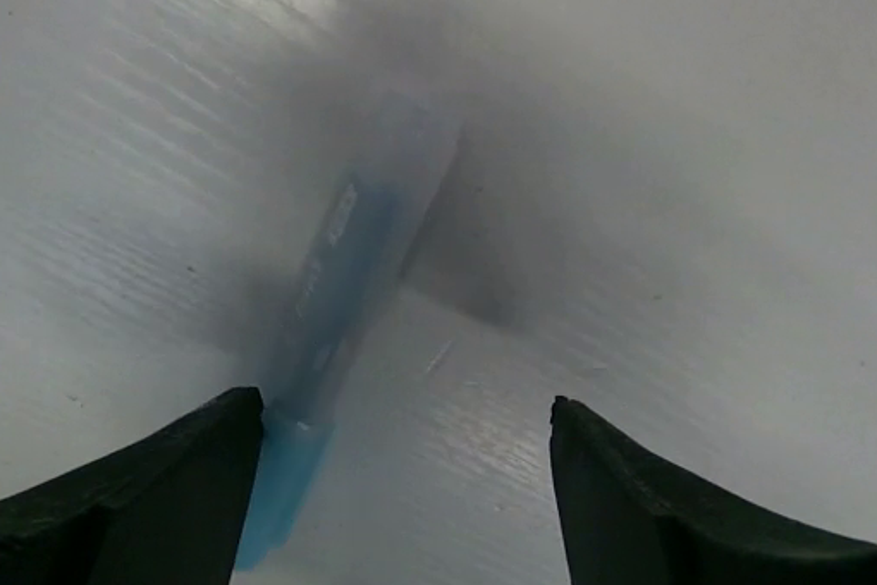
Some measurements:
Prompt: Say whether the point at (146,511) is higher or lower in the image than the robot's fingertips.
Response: Lower.

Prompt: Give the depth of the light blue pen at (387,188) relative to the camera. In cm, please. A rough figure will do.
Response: About 15 centimeters.

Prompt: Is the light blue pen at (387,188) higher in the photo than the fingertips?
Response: Yes.

